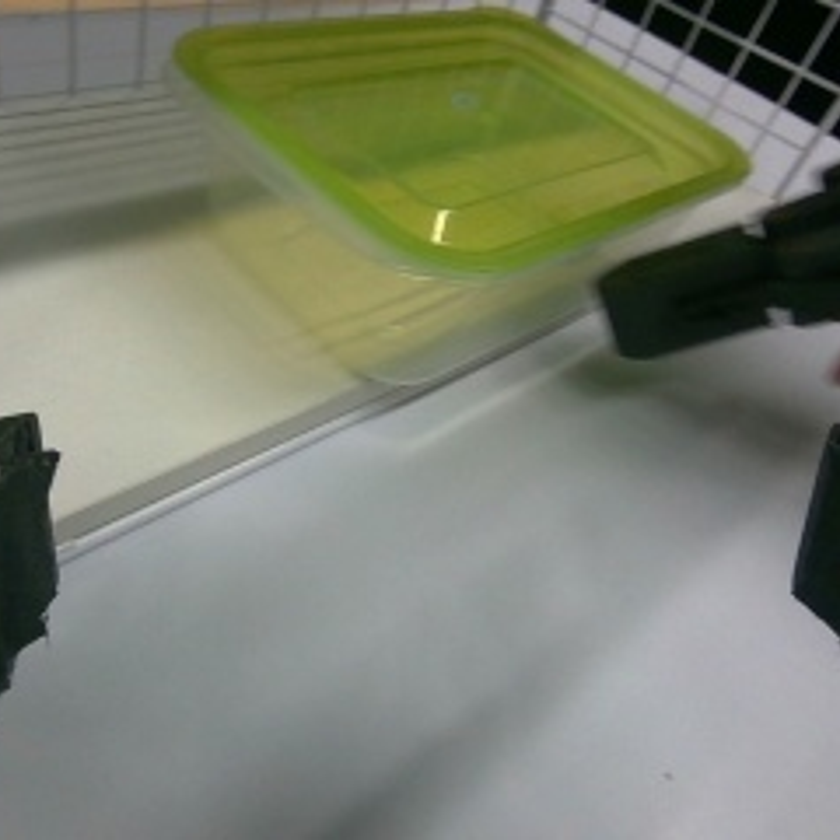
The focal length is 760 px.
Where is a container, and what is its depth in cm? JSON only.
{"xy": [442, 260], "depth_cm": 15.9}
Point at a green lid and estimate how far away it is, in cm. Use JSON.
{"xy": [474, 176], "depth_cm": 28.4}
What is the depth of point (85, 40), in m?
0.298
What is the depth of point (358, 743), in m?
0.148
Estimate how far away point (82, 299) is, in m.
0.192
